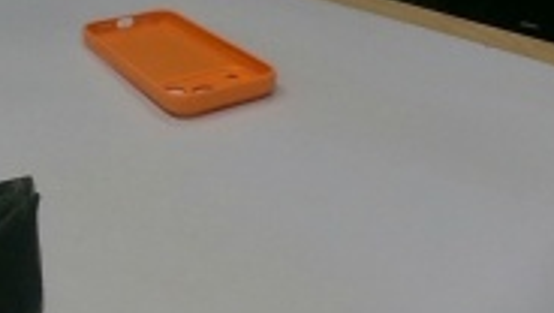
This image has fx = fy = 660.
Input: What's the depth of the surface at <426, 112> in this frame? Reply in plain English.
Output: Somewhere near 39.0 centimeters.
Input: What is the Euclidean distance between the phone case at pixel <182, 58> and the surface at <426, 52>? Reply in plain English.
Output: About 17.2 centimeters apart.
Input: How far is the phone case at pixel <182, 58> from where the picture was taken? Reply in plain English.
Output: About 43.9 centimeters.
Input: So which is further, the surface at <549, 305> or the surface at <341, 34>? Reply in plain English.
Output: The surface at <341, 34>, by depth.
Input: Between the surface at <426, 52> and the surface at <510, 251>, which is at greater depth? Reply in plain English.
Output: The surface at <426, 52> is further.
Input: I'd like to know the distance between the surface at <549, 305> and the surface at <94, 254>. Reply in plain English.
Output: It's about 18.2 centimeters.
Input: Need to know the nearer one: the surface at <389, 182> or the surface at <94, 254>. Reply in plain English.
Output: The surface at <94, 254> sits closer.
